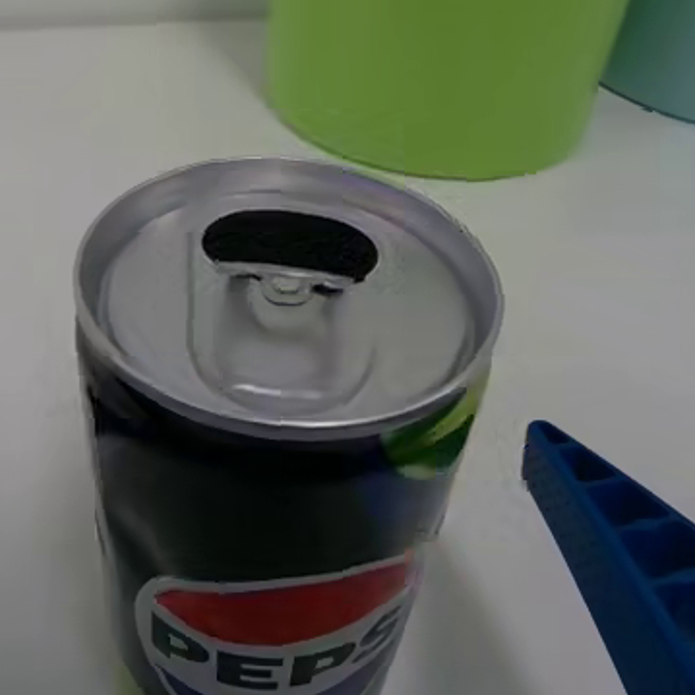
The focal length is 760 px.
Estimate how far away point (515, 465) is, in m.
0.193
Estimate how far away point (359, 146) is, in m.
0.310
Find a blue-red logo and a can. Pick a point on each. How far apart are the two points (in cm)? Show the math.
Blue-red logo: at (279, 612), depth ≈ 9.3 cm
Can: at (270, 543), depth ≈ 8.5 cm
Offset across the image ≈ 1.2 cm
Depth offset = 9.3 − 8.5 = 0.8 cm
Total distance = √(offset across the image² + depth offset²) = √(1.2² + 0.8²) = 1.4 cm
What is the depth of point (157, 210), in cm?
10.7
